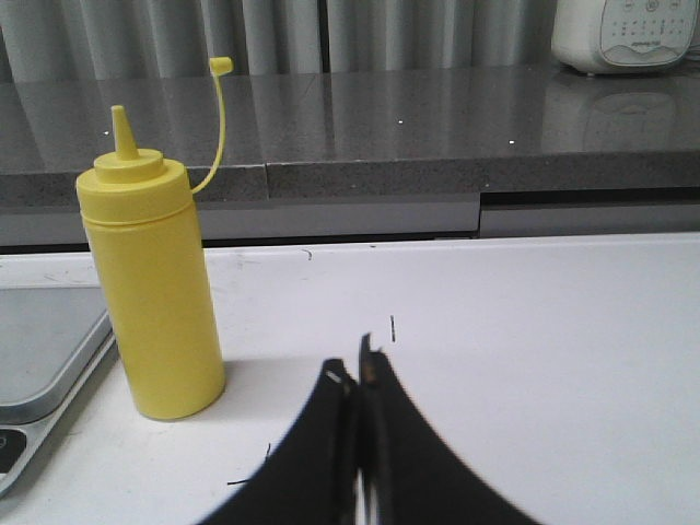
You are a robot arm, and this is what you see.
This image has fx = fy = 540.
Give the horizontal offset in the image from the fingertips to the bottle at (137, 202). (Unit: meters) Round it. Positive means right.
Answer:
-0.12
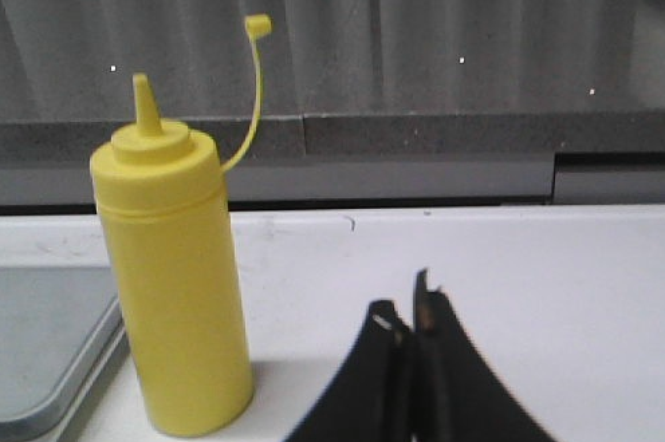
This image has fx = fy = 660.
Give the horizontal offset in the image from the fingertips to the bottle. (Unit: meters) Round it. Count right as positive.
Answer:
-0.12
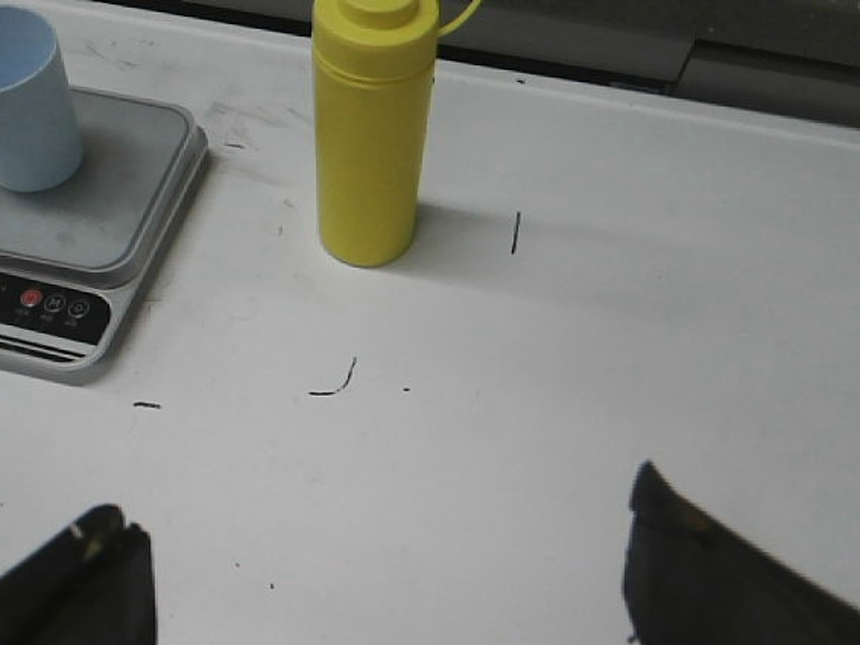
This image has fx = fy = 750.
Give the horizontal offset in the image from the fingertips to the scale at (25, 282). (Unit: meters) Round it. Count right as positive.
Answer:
-0.21
